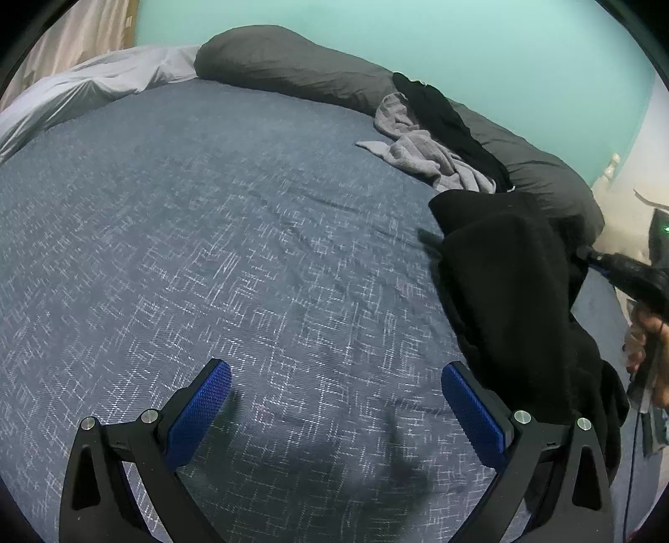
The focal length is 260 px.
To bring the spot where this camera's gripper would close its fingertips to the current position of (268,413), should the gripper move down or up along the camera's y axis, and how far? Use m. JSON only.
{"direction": "down", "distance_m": 0.043}

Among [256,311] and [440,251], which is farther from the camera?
[440,251]

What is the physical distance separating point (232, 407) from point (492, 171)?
0.764m

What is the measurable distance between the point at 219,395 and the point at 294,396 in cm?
6.7

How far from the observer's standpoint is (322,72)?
23.16 inches

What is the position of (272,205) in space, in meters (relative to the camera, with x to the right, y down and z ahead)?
(-0.066, -0.085, 0.258)

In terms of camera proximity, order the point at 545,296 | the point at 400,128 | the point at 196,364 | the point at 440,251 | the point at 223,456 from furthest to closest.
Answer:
1. the point at 400,128
2. the point at 440,251
3. the point at 545,296
4. the point at 196,364
5. the point at 223,456

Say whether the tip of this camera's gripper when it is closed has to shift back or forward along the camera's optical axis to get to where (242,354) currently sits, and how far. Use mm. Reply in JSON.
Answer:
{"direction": "forward", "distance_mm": 25}

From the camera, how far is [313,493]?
0.117 metres

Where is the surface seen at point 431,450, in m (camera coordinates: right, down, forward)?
(0.071, 0.121, 0.154)

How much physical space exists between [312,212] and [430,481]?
10.78 inches

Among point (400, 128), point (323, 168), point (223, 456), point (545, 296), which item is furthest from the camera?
point (400, 128)

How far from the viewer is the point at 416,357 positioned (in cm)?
19.8

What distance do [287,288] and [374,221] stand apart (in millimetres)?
155

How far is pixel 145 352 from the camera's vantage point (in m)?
0.129

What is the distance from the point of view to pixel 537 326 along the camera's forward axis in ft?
0.552

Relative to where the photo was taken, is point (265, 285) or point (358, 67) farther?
point (358, 67)

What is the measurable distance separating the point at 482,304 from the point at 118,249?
329 mm

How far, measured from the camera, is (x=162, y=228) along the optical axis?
190mm

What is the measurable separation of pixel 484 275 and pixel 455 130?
1.973ft

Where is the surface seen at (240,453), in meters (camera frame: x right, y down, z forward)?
(-0.055, 0.097, 0.120)

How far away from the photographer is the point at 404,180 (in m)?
0.418

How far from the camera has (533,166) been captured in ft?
2.196

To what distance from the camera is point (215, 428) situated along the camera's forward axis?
0.123 m

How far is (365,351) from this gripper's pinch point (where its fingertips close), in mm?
63

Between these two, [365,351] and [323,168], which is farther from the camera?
[323,168]

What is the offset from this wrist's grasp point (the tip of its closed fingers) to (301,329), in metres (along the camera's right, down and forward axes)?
(-0.024, -0.004, 0.050)
